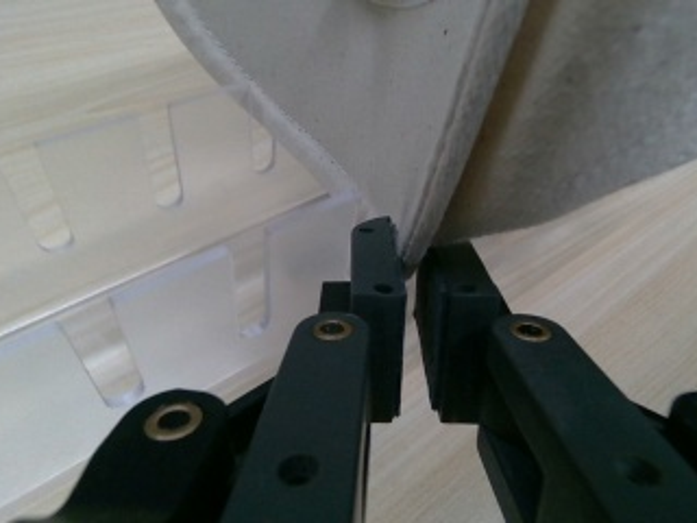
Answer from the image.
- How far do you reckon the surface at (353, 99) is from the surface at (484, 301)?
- 6.4 cm
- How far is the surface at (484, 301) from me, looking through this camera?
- 8.1 cm
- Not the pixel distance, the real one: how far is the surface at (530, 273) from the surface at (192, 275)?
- 14.9 cm
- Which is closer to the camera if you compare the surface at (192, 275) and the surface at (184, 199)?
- the surface at (192, 275)
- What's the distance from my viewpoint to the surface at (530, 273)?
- 20.6 cm
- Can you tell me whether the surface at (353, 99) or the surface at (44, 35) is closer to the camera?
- the surface at (353, 99)
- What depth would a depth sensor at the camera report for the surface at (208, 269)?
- 11.6 cm
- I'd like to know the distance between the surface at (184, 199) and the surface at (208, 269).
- 7.5 cm
